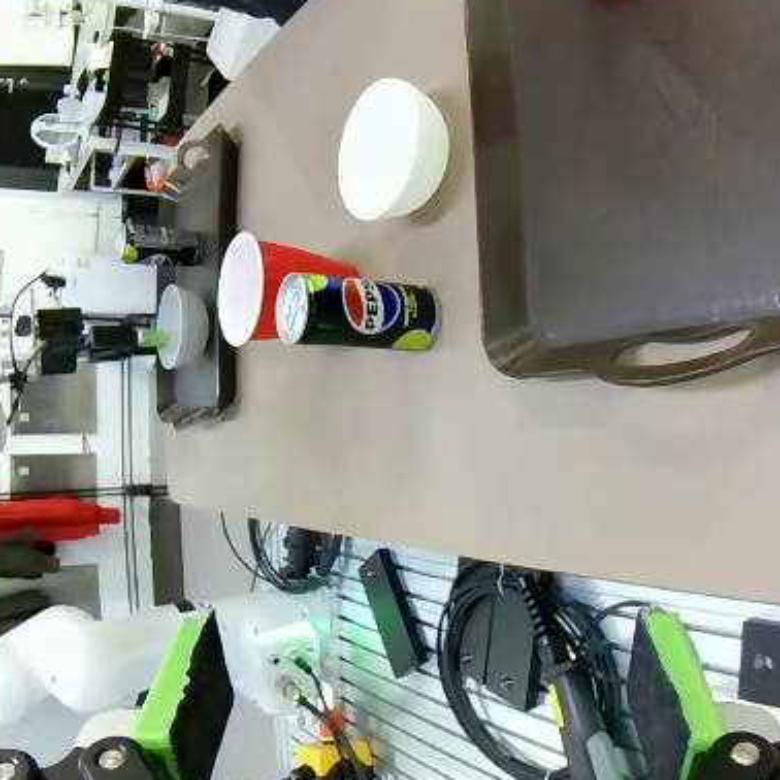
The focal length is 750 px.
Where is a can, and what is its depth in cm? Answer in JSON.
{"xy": [318, 308], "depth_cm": 50.6}
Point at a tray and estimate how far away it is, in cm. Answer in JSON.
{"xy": [694, 174], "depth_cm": 37.1}
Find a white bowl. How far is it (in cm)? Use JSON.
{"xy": [397, 137], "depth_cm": 52.9}
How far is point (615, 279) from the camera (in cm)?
42.2
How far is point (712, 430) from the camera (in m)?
0.38
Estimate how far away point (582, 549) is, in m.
0.46
